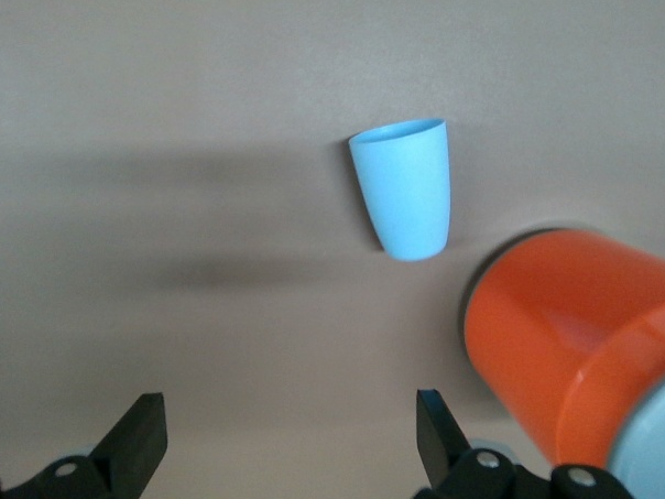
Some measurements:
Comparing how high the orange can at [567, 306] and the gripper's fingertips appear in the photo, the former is higher.
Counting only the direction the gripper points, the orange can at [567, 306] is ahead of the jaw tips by 12.9 cm.
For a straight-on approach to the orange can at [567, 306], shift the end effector 18.4 cm to the right and 0.0 cm up.
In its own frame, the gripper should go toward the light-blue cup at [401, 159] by 7.2 cm to the right and 10.3 cm up.
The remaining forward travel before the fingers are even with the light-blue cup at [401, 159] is 15.9 cm.
